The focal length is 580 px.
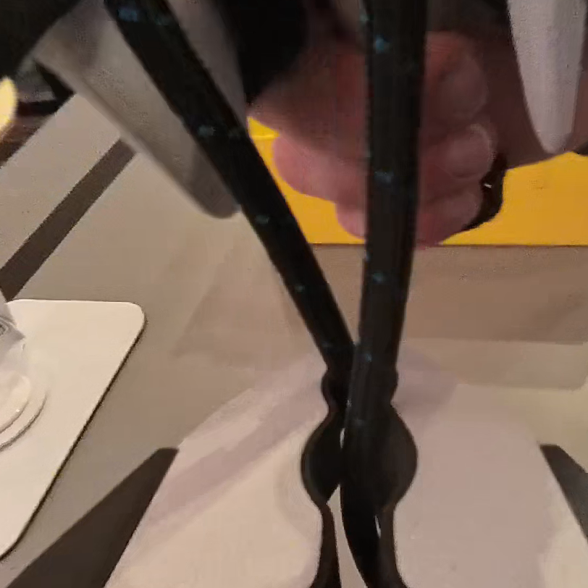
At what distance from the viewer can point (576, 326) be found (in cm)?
35.4

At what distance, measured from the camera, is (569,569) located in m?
0.065

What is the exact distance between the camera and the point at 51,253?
604mm

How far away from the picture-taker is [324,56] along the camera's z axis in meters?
0.148

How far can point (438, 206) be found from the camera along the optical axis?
0.171m

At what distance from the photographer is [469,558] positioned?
0.068m

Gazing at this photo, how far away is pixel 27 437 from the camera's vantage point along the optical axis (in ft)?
1.407
